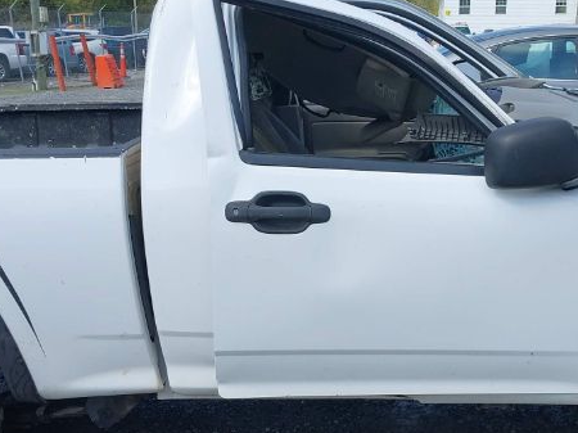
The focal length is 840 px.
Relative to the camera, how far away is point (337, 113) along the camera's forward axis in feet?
13.3

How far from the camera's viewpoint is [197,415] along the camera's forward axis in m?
3.90

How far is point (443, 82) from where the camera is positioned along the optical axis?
2.81 m

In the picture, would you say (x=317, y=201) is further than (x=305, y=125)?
No

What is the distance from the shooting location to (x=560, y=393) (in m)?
2.80

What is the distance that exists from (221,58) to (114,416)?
4.41 ft

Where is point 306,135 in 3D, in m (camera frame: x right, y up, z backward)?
(0.08, 0.38, -3.97)

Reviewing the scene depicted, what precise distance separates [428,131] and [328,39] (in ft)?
1.85

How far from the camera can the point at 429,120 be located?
3546 millimetres

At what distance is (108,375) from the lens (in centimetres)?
292

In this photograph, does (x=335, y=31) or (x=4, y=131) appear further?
(x=4, y=131)

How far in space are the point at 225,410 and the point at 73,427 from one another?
680 mm

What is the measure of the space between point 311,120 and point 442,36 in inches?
42.0

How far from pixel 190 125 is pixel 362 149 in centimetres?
121

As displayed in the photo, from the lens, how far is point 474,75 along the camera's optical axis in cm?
468

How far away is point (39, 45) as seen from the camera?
70.6 ft

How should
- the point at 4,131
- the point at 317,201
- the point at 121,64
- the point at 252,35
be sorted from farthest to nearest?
the point at 121,64 → the point at 4,131 → the point at 252,35 → the point at 317,201

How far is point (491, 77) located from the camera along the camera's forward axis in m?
4.58

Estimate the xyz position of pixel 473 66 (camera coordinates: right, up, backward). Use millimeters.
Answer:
(1045, 852, -4710)

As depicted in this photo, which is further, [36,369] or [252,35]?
[252,35]

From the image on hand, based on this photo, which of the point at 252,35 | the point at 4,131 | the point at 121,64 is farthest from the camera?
the point at 121,64

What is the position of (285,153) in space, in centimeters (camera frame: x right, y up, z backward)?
(-1, 22, -290)

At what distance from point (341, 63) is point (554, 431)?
1.85 m
